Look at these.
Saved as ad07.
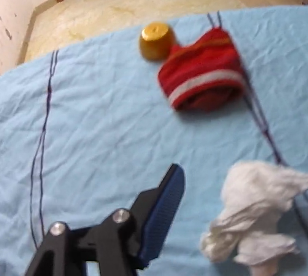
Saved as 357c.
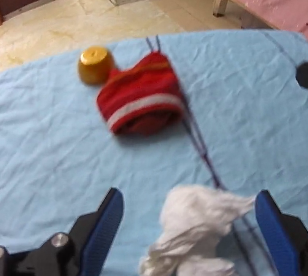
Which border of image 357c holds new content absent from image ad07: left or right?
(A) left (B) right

(B) right

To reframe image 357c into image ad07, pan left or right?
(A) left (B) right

(A) left

